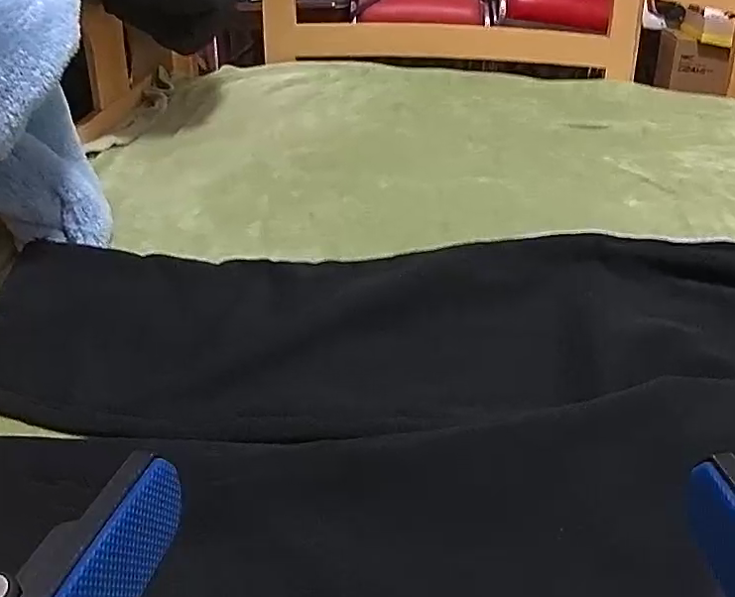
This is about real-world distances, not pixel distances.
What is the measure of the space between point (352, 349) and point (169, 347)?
159 mm

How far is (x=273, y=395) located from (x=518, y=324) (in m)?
0.220

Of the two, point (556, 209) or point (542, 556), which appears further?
point (556, 209)

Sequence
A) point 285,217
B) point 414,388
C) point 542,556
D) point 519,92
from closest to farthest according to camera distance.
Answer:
1. point 542,556
2. point 414,388
3. point 285,217
4. point 519,92

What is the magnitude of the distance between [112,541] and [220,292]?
49.1 centimetres

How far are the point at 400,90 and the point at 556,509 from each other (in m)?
0.830

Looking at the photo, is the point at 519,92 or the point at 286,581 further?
the point at 519,92

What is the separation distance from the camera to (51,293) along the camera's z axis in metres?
0.548

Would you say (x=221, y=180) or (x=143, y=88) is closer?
(x=221, y=180)

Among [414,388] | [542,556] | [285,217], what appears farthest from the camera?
[285,217]

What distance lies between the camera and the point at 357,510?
0.362 metres

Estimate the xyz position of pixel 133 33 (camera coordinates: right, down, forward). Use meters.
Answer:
(-0.443, -0.481, 0.995)

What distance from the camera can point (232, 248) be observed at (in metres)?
0.658

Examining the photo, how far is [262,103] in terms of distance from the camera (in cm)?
99.9

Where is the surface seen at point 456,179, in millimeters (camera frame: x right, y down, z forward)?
(114, -155, 777)

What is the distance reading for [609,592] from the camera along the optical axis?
309 millimetres

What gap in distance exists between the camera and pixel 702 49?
1622 mm

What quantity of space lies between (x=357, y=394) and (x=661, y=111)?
84.0 cm

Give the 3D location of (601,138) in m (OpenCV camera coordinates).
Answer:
(0.362, -0.251, 0.881)

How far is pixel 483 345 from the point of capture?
0.507m

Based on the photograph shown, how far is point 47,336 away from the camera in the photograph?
0.508 meters

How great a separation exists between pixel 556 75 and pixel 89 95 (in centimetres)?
86.2

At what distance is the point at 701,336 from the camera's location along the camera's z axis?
0.485m
